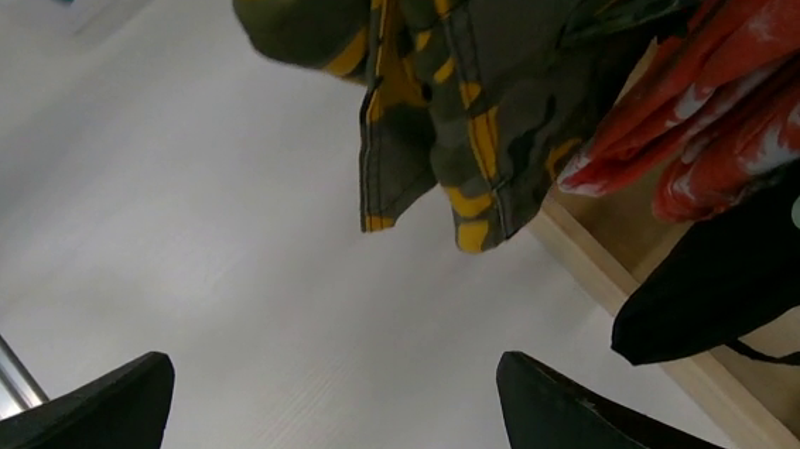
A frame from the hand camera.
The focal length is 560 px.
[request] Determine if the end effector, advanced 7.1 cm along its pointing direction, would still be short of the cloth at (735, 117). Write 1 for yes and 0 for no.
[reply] 1
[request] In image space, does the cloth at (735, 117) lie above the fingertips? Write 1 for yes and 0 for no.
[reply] 1
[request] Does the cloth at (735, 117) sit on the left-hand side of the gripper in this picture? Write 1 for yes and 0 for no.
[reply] 0
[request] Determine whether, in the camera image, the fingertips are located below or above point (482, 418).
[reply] above
